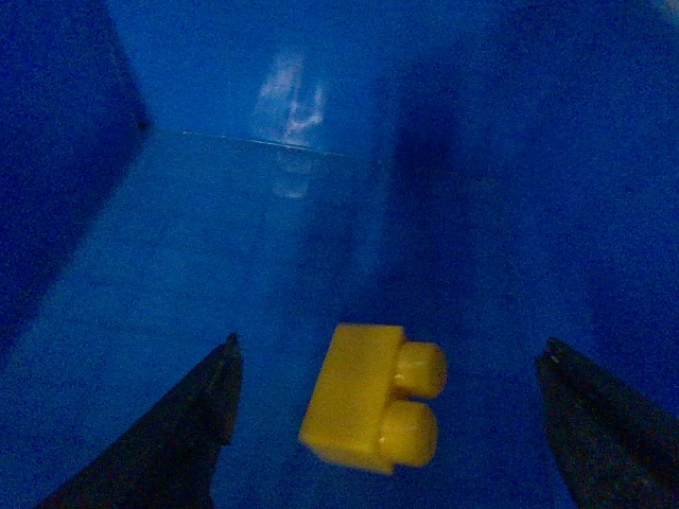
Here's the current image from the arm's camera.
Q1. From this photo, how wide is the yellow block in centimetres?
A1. about 5.6cm

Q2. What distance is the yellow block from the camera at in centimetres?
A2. about 18.8cm

